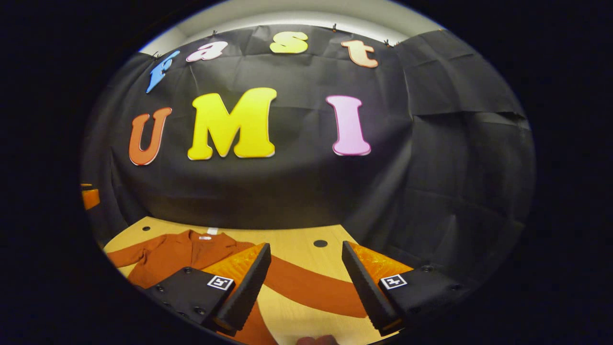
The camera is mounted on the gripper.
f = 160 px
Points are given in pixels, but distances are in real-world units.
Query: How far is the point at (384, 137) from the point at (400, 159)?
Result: roughly 5.9 inches
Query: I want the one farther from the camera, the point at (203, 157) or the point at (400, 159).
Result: the point at (400, 159)
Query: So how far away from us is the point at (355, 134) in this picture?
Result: roughly 23.2 inches
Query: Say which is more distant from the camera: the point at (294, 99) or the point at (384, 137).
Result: the point at (384, 137)
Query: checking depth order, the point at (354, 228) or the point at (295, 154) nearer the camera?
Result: the point at (295, 154)
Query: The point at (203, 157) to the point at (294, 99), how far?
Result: roughly 16.9 inches
